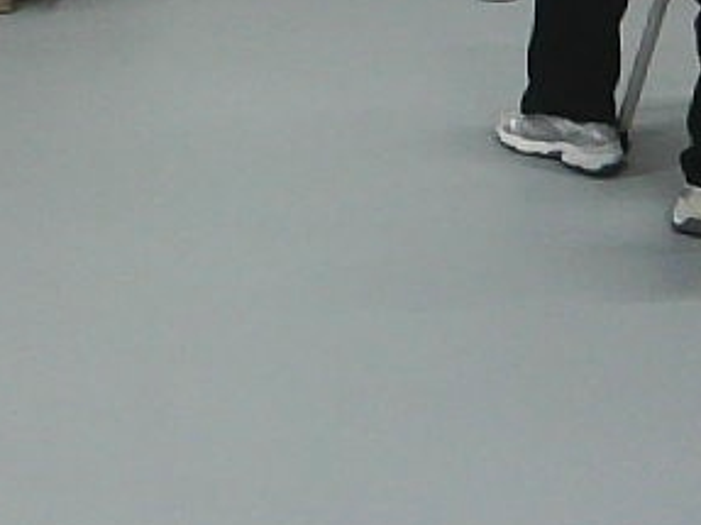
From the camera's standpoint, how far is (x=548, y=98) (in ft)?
8.04

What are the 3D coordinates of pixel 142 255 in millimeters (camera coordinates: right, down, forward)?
(-367, -14, 2121)

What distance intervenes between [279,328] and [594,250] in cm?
60.0

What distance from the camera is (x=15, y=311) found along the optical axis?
195.0cm

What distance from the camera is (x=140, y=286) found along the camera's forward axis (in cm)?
202.4

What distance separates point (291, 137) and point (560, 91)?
1.862 feet

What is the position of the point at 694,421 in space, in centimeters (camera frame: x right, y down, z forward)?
(47.4, 22.0, 169.1)

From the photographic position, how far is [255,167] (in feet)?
8.06

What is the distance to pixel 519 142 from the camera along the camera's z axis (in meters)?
2.51

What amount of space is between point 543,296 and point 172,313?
23.87 inches

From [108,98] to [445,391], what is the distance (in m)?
1.39

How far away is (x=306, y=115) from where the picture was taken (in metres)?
2.71

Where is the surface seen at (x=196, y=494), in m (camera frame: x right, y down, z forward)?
(-0.199, 0.300, 1.542)

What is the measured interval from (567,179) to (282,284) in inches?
27.05

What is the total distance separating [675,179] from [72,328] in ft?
3.99

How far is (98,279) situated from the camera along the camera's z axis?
2.05 m

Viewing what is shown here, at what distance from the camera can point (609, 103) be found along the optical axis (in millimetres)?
2426

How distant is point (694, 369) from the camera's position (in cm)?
180.8

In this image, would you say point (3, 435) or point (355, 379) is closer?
point (3, 435)
